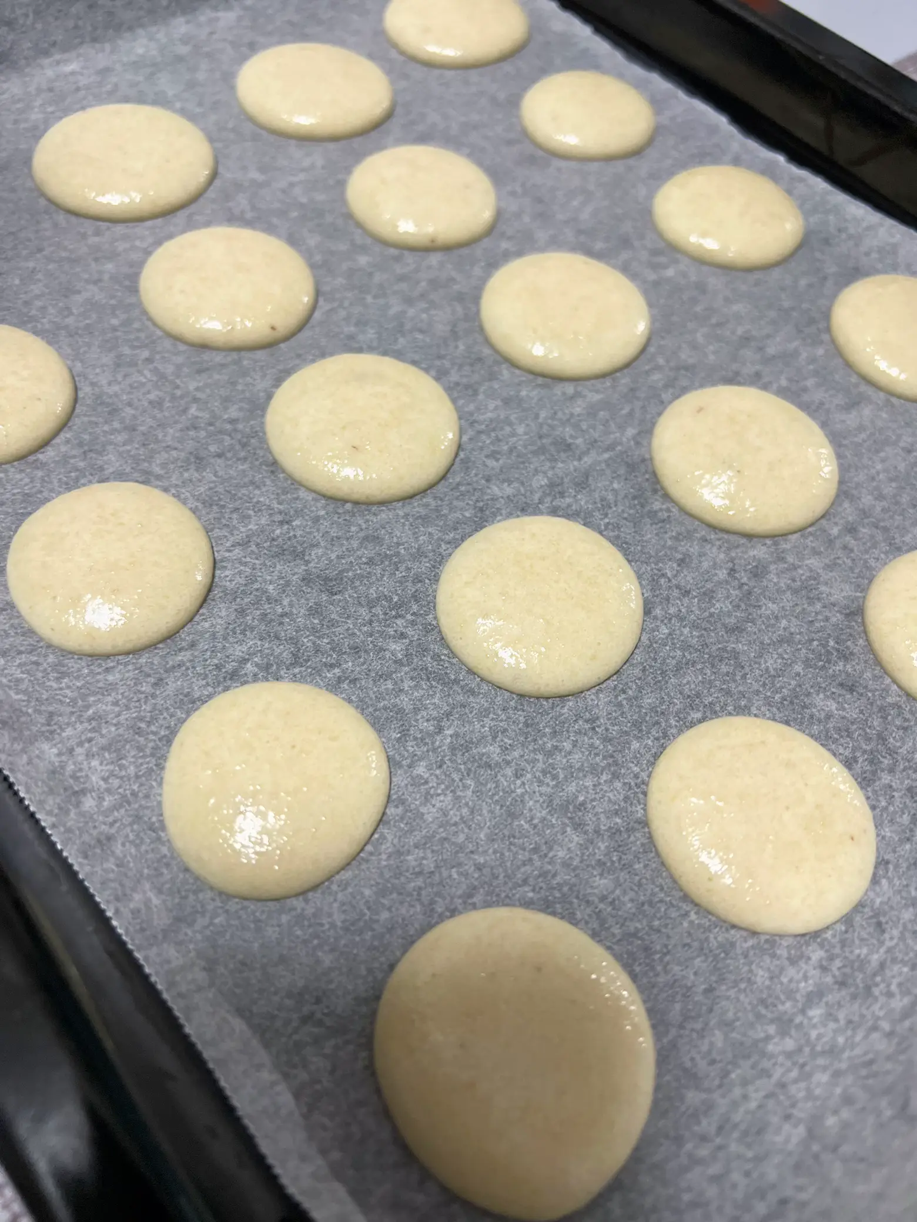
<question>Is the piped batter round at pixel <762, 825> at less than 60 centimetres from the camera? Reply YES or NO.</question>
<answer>YES</answer>
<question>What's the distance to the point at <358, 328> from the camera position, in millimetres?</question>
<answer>about 287 millimetres</answer>
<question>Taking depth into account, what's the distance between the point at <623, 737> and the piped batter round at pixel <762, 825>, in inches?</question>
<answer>about 1.1 inches</answer>
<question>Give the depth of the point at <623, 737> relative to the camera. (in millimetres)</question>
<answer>about 239 millimetres</answer>
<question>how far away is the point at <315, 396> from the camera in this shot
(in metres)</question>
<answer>about 0.268 metres</answer>
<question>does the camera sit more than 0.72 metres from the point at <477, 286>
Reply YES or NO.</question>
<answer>NO</answer>
